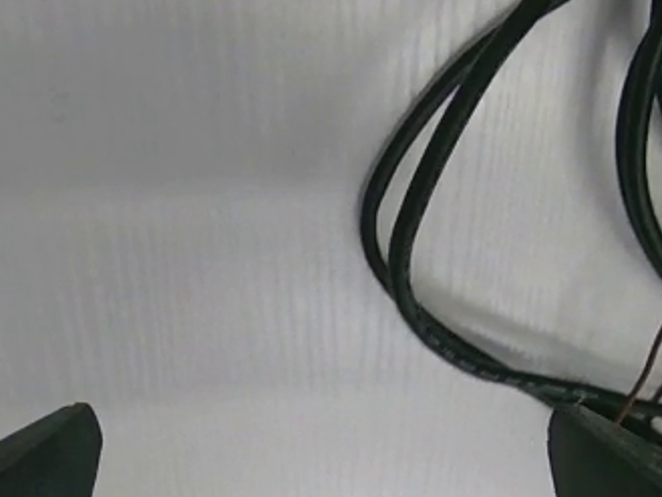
Query: At what distance from the camera does point (x=602, y=163) appear (centimeters)? Leave out the unit.
Result: 22.7
Query: Point (x=512, y=27) is how far from the camera (centimeters)? Leave out the unit.
Result: 19.9
Query: I'd like the distance from the camera to point (x=548, y=351). Measure in centimeters. Leave out the unit.
Result: 24.3
Query: Range to point (x=95, y=395) (centimeters)? Leave out the unit.
Result: 23.4
